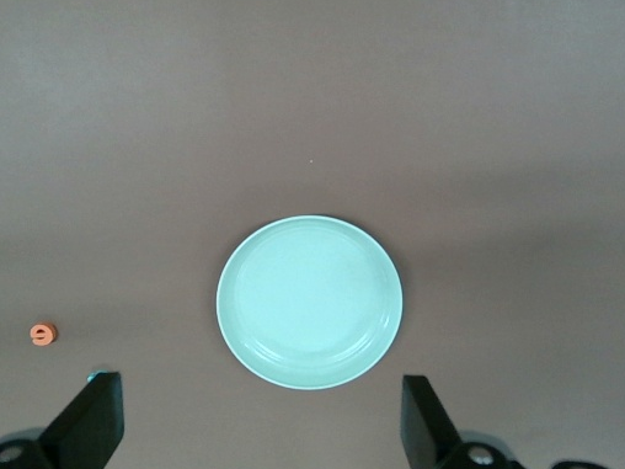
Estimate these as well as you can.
(1) Please tell me the depth of pixel (131, 310) as seen from the camera. Answer in centimetres.
Solution: roughly 53.6 centimeters
(2) Would pixel (289, 315) be more than 80 centimeters from the camera in this shot?
Solution: no
(3) What distance is pixel (496, 395) from the camera at? Answer in centimetres.
Solution: roughly 57.0 centimeters
(4) In this image, is pixel (188, 341) over 26 centimeters away from the camera?
Solution: yes
(5) How much distance separates the camera from pixel (138, 428)? Answer in centimetres.
Solution: roughly 57.7 centimeters
(6) Next, the distance between pixel (496, 395) and pixel (276, 204). Answer in centimetres.
Solution: roughly 34.2 centimeters
(7) How far away does pixel (276, 204) sit from the point where this was shot? Answer in centimetres.
Solution: roughly 50.6 centimeters
(8) Range to pixel (158, 177)? Answer in centimetres.
Solution: roughly 49.6 centimeters
